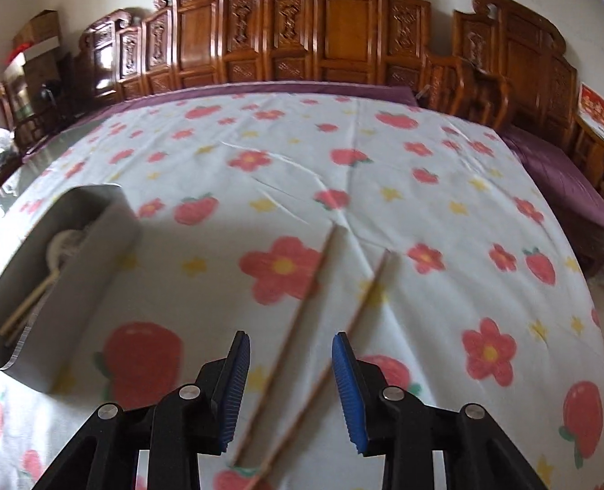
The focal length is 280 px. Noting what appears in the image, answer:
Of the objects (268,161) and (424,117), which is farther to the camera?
(424,117)

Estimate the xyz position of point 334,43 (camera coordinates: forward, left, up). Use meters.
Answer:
(0.943, -0.147, 0.862)

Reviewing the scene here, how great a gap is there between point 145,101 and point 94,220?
1.199 m

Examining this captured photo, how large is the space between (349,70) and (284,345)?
3.865 feet

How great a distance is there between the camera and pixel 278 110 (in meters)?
0.476

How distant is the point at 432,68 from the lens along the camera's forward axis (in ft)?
2.521

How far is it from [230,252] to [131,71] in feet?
5.335

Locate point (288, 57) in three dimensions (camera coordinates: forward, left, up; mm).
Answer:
(1018, 48, 827)

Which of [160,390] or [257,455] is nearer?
[257,455]

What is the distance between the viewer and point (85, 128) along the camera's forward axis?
615 mm

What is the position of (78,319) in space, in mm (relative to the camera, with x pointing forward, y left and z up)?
(170, 187, -58)

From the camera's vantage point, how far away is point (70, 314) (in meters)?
0.161

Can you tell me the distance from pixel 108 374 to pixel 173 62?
1.491 m

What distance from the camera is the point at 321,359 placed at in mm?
169

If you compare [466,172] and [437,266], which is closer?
[437,266]

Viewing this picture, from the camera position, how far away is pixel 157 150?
0.392m

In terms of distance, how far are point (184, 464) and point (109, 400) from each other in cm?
16.2

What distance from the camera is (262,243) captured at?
9.47 inches

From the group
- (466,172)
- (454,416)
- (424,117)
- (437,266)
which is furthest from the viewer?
(424,117)

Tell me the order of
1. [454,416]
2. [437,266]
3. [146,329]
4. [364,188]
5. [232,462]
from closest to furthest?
[454,416] < [232,462] < [146,329] < [437,266] < [364,188]

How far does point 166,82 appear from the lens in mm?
1156

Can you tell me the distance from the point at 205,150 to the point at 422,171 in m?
0.299

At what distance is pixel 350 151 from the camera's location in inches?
13.98
